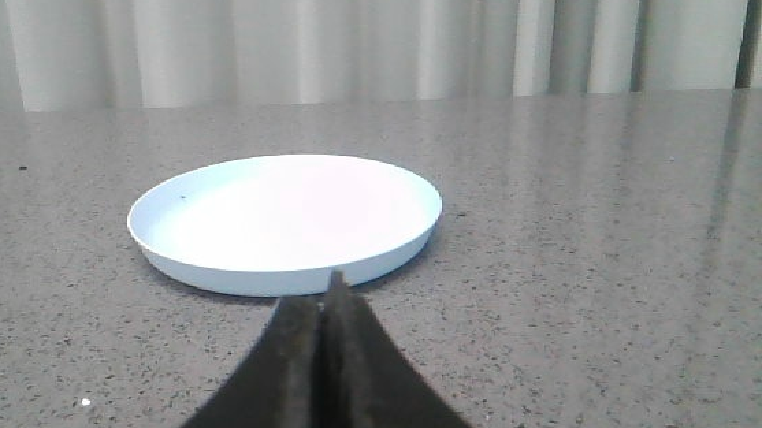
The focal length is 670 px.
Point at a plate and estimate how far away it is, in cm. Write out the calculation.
Position in the image: (256, 227)
Opposite edges: (133, 235), (438, 215)
Size in pixels = sqrt((438 - 133)^2 + (235 - 215)^2) = 306 px
Physical size: about 17.3 cm
Distance = focal length * physical size / size in pixels = 670 * 17.3 / 306 = 37.9 cm
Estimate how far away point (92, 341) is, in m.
0.302
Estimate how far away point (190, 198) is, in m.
0.448
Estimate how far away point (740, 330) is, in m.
0.293
